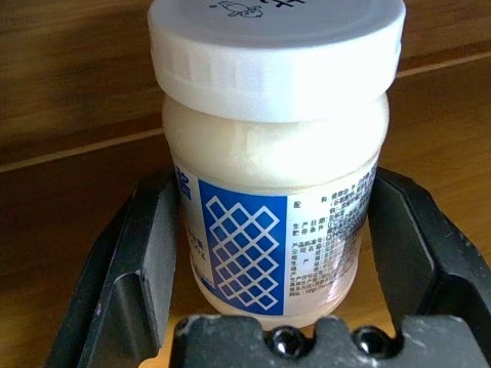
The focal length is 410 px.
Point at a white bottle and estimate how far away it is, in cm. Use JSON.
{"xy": [275, 60], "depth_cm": 6.5}
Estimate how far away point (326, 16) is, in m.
0.076
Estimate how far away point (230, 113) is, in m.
0.071
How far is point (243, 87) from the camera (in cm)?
6.8
